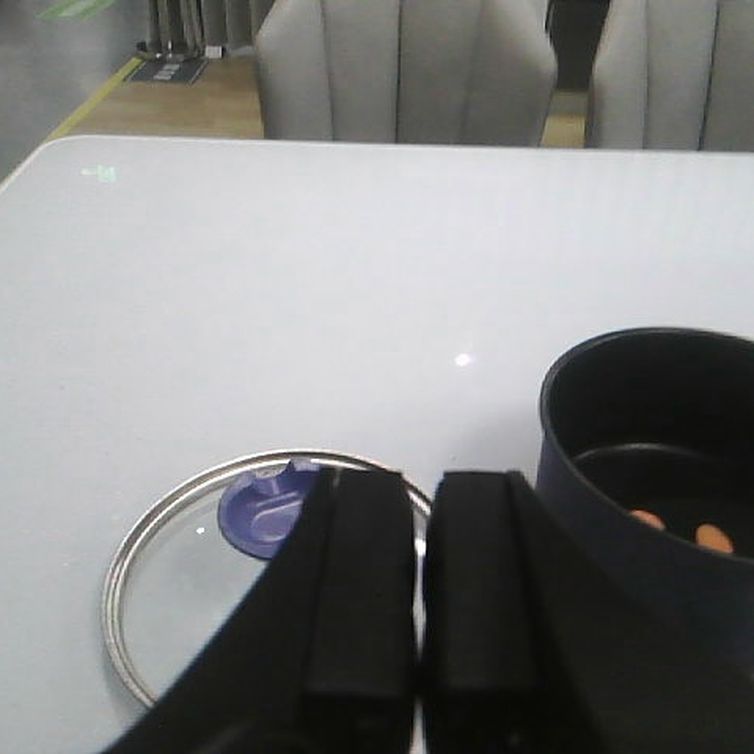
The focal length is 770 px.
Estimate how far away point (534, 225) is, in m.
0.75
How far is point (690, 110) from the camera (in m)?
1.30
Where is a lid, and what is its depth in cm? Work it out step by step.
Position in the image: (190, 558)
Edges: (107, 650), (309, 449)
Span in pixels = sqrt((309 - 107)^2 + (650 - 449)^2) = 285 px
Actual span: about 15.1 cm
Distance from the camera = focal length * actual span / span in pixels = 770 * 15.1 / 285 = 40.8 cm
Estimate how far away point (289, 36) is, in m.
1.16
